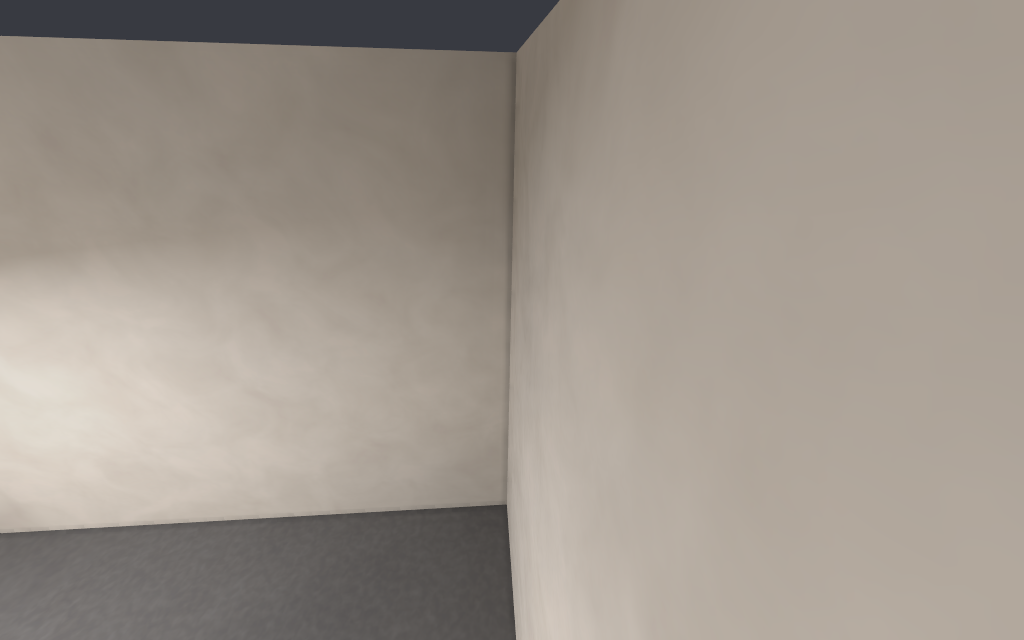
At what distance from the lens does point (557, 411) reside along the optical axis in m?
0.749

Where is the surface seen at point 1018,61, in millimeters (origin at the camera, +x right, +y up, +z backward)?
(133, 68, -100)

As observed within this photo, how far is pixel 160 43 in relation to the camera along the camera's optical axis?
1311 millimetres

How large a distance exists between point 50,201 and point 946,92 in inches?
97.87

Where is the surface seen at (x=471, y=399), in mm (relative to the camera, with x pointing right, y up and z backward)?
(-238, -468, -2231)

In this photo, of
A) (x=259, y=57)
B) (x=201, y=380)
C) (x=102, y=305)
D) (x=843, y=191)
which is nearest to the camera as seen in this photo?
(x=843, y=191)

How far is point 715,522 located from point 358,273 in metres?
1.801

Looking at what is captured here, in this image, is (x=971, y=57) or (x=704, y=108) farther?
(x=704, y=108)

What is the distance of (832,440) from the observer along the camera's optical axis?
0.156 metres

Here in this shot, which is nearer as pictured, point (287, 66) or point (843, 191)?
point (843, 191)

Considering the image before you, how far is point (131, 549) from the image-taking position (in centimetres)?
243.8

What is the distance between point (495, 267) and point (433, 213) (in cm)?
37.6

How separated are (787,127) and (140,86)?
6.677 ft

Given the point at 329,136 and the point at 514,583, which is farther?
the point at 514,583

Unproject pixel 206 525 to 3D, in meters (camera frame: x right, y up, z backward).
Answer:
(-2.081, -1.400, -2.583)

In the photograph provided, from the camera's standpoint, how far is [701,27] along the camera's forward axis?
24.1 centimetres

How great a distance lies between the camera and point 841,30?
0.486 ft

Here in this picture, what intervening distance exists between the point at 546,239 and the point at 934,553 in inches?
29.90

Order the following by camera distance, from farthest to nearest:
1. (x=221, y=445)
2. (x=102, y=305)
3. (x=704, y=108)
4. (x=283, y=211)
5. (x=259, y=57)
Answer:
1. (x=221, y=445)
2. (x=102, y=305)
3. (x=283, y=211)
4. (x=259, y=57)
5. (x=704, y=108)

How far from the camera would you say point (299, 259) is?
173.1 cm

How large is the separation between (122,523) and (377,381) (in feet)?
7.153

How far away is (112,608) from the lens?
2159 mm

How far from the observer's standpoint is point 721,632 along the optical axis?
23.3cm
